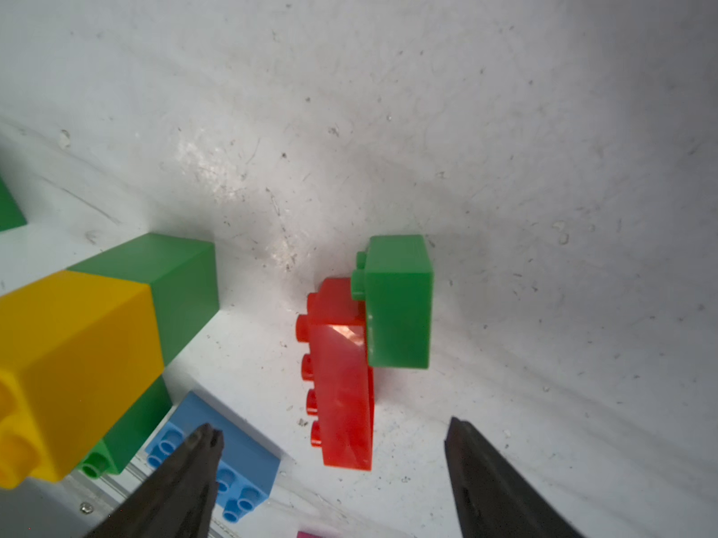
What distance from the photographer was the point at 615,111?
3.81 inches

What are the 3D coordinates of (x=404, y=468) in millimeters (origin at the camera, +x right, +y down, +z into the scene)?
(23, 97, 160)

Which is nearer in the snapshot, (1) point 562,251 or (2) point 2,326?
(2) point 2,326

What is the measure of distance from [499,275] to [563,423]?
73mm

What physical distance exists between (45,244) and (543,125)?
0.21m

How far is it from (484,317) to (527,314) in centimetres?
1.5

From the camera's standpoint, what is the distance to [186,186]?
115 mm

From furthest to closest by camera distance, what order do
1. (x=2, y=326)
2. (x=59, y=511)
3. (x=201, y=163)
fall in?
(x=59, y=511), (x=201, y=163), (x=2, y=326)

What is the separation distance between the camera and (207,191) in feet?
0.38

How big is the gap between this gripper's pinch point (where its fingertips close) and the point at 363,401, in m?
0.02

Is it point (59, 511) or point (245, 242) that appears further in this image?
point (59, 511)

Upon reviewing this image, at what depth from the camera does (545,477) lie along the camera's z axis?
15.2 cm

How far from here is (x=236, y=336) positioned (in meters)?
0.14

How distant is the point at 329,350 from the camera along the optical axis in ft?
0.33

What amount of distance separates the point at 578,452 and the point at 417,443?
0.07 metres

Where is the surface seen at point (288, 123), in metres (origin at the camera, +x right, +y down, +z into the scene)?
(-0.025, -0.047, 0.104)

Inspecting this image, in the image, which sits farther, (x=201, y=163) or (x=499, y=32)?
(x=201, y=163)

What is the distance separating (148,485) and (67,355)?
3.4 centimetres

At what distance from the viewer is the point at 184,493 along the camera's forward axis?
0.239ft

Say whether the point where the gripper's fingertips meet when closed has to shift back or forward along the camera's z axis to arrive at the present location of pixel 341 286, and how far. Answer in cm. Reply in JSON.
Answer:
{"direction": "forward", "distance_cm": 2.1}

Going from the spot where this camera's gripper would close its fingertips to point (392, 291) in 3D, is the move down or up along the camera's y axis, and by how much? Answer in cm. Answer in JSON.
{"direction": "up", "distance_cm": 4.5}

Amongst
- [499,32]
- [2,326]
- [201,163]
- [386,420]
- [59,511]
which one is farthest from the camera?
[59,511]

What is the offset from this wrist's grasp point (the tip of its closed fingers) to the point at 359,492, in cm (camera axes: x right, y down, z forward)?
(0.8, 6.6, 7.5)

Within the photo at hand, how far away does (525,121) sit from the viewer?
0.325ft

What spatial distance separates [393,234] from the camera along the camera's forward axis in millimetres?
115

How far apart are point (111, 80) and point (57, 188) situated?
0.179 feet

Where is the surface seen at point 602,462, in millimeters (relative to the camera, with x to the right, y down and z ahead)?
(108, 81, 145)
